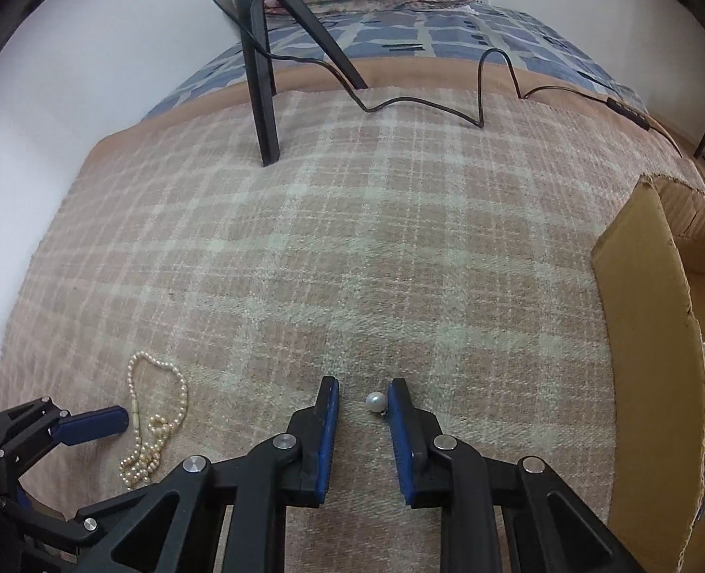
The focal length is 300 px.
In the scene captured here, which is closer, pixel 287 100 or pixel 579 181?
pixel 579 181

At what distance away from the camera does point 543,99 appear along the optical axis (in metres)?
0.21

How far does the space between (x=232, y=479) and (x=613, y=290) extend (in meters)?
0.17

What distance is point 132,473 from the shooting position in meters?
0.11

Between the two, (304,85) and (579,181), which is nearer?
(579,181)

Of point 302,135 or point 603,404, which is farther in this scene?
point 302,135

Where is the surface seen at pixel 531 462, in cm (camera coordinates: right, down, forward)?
(5.1, 4.9, 6.1)

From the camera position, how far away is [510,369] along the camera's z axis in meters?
0.11

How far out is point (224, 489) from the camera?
6.1cm

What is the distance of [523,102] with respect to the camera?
20.8 centimetres

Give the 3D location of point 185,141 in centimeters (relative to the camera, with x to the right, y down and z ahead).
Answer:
(-19.0, -16.8, 26.9)

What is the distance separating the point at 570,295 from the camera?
120mm

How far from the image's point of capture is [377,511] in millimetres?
93

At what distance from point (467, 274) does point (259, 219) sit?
0.417 ft

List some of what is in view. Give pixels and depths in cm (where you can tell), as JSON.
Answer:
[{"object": "cardboard box", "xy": [646, 339]}, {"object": "necklace", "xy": [155, 426]}, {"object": "single loose white pearl", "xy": [375, 400], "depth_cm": 11.2}]

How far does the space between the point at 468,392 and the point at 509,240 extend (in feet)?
0.27

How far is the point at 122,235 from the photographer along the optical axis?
0.21m

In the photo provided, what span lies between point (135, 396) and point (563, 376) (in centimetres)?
23.1
